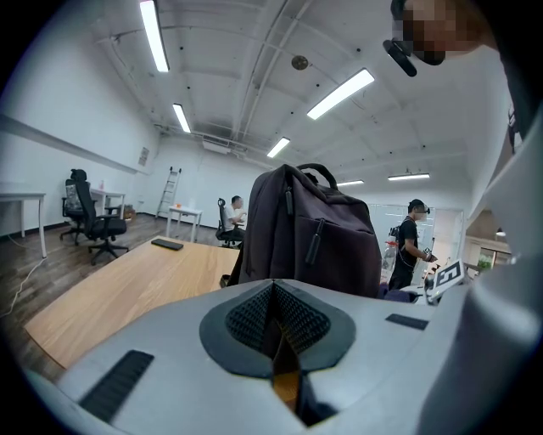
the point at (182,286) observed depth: 34.8 centimeters
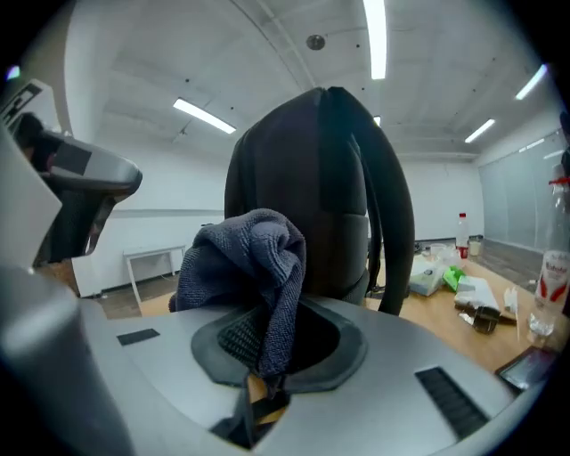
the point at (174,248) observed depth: 184.7 centimeters
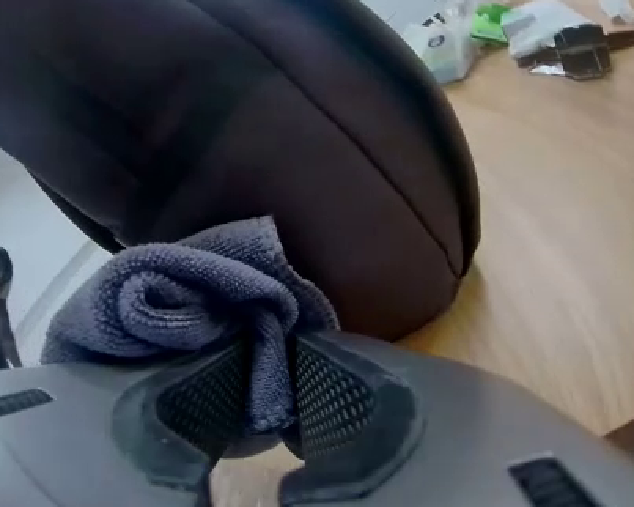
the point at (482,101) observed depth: 24.0 centimeters
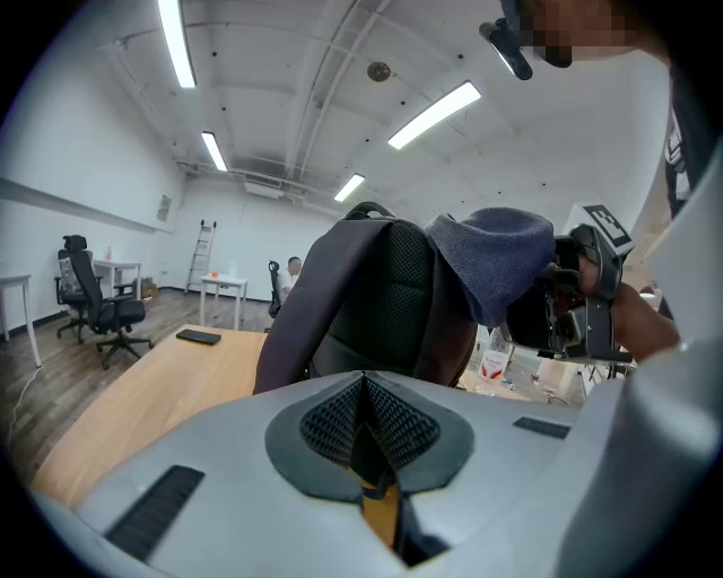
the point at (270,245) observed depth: 408.7 centimeters
